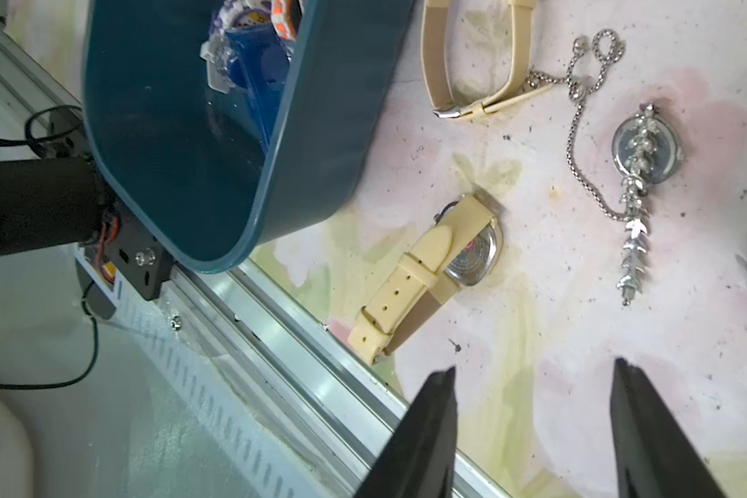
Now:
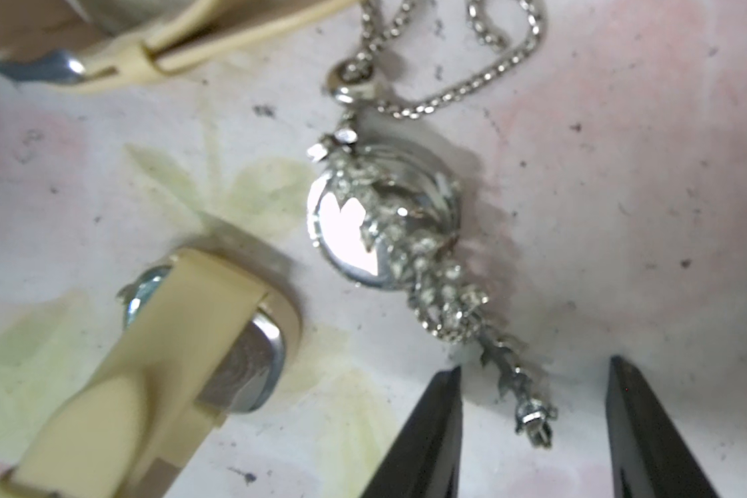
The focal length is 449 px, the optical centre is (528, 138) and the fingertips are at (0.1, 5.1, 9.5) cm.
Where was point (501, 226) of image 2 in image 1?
[597, 192]
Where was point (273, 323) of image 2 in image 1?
[493, 235]
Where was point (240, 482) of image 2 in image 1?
[452, 350]
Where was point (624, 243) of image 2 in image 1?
[652, 203]
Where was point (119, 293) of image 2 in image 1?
[433, 218]
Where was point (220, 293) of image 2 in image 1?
[477, 211]
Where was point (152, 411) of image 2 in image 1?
[450, 243]
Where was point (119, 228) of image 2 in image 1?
[438, 190]
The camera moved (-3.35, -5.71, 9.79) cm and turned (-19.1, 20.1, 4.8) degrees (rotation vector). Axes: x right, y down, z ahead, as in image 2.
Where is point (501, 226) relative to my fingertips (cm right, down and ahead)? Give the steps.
Same point in image 1: (597, 192)
Lens distortion: small
Corrected for the turn = (597, 192) rotated by (19.1, -20.1, -4.8) degrees = (434, 40)
Disparity in y = 40 - 226 = -186 px
Pixels from centre = 40 - 138 = -98 px
Depth = (focal length × move down - pixels from centre × move ahead) / disparity = (449 × (-5.71) - (-98) × 9.79) / (-186) = (-2563.79 - (-959.42)) / (-186) = -1604.37 / (-186) = 8.6 cm
Right of the camera = (x - centre x) × depth / focal length = (501 - 528) × 8.6 / 449 = -0.5 cm
Down from the camera = (y - centre y) × depth / focal length = (226 - 138) × 8.6 / 449 = 1.7 cm
From the fingertips = (right, down, depth) - fingertips = (-0.5, 1.7, 8.6) - (0.1, 5.1, 9.5) = (-0.6, -3.4, -0.9) cm
Would the fingertips close on that exact spot? no
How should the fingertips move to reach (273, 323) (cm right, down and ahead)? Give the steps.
Same point in image 1: (493, 235)
Lens distortion: small
Corrected for the turn = (493, 235) rotated by (19.1, -20.1, -4.8) degrees = (326, 94)
Disparity in y = 94 - 323 = -229 px
Pixels from centre = 94 - 138 = -44 px
Depth = (focal length × move down - pixels from centre × move ahead) / disparity = (449 × (-5.71) - (-44) × 9.79) / (-229) = (-2563.79 - (-430.76)) / (-229) = -2133.03 / (-229) = 9.3 cm
Right of the camera ≈ -5.3 cm
Down from the camera ≈ 3.6 cm
From the fingertips = (right, down, depth) - fingertips = (-5.3, 3.6, 9.3) - (0.1, 5.1, 9.5) = (-5.4, -1.5, -0.2) cm
Would the fingertips close on that exact spot? no
